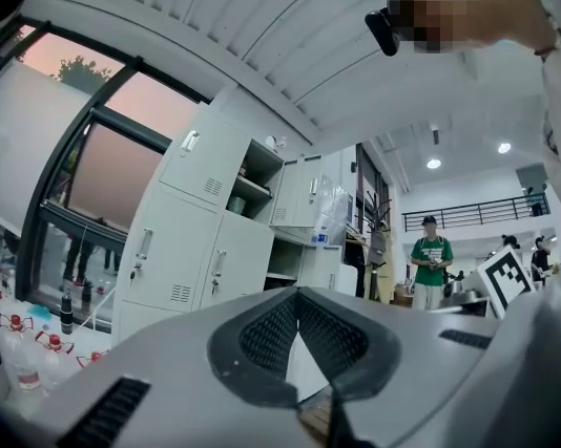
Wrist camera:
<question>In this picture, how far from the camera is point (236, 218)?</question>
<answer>0.706 m</answer>
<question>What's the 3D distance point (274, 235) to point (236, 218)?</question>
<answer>0.232 m</answer>
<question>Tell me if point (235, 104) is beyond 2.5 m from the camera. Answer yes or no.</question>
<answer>no</answer>
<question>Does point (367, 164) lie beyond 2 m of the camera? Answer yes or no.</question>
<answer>yes</answer>
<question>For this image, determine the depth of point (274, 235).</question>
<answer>0.845 m</answer>
